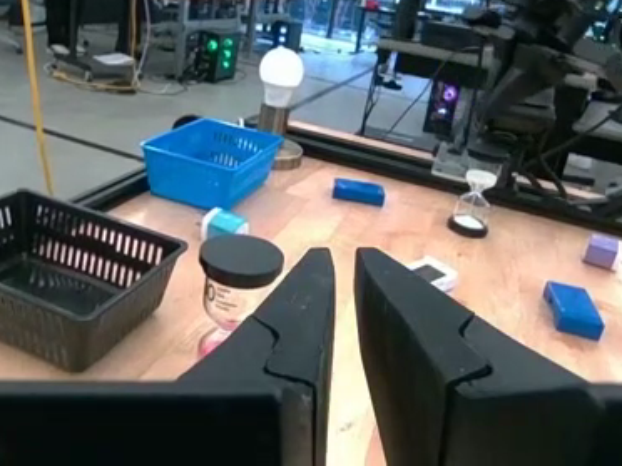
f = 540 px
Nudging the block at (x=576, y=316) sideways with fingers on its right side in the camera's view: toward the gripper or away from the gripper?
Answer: toward the gripper
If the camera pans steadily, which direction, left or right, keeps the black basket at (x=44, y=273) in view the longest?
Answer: left
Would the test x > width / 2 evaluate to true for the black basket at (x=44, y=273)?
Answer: no
